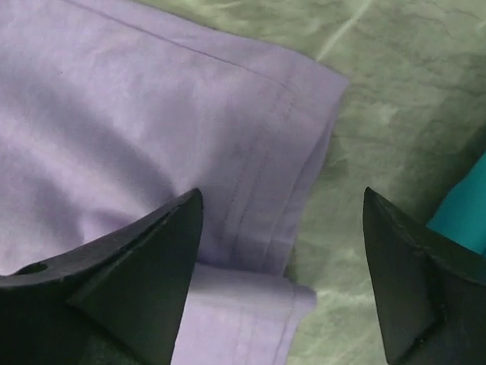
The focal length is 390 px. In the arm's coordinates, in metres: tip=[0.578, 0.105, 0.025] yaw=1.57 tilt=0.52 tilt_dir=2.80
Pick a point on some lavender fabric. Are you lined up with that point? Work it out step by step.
Lavender fabric: at (114, 105)
Where the gripper would land: (277, 187)
Offset right in the picture ≈ -0.056 m
Offset up in the picture ≈ 0.038 m
Picture right, in the arm's axes = (cos(yaw), sin(yaw)) = (cos(1.57), sin(1.57)) = (0.001, 1.000)
Picture up, in the arm's axes = (-sin(yaw), cos(yaw)) = (-1.000, 0.001)
Move = offset right × picture right + offset up × picture up = -0.056 × (0.001, 1.000) + 0.038 × (-1.000, 0.001) = (-0.038, -0.056) m
Target = tip + move = (0.578, 0.105) + (-0.038, -0.056) = (0.540, 0.049) m
Distance to move = √((-0.038)² + (-0.056)²) = 0.068 m
Lined up (within 0.02 m)? 0.068 ≥ 0.02, so no
